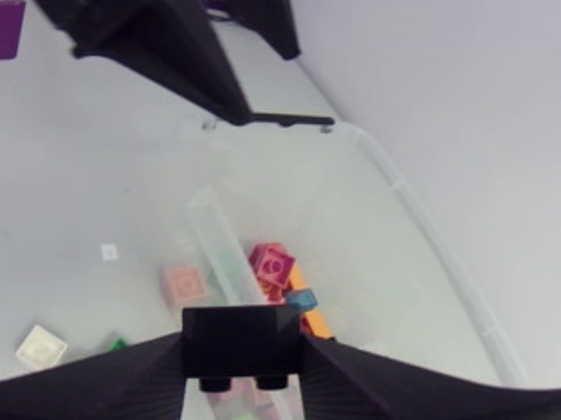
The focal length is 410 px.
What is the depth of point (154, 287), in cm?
38.3
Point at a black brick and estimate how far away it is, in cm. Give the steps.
Pixel: (237, 337)
Edges: (243, 305), (245, 377)
Size in pixels = √((245 − 243)² + (377 − 305)²) = 72 px
True size ≈ 1.8 cm
Depth = focal length × true size ÷ size in pixels = 410 × 1.8 ÷ 72 = 10.2 cm
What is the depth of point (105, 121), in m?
0.50
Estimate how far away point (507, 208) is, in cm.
48.6
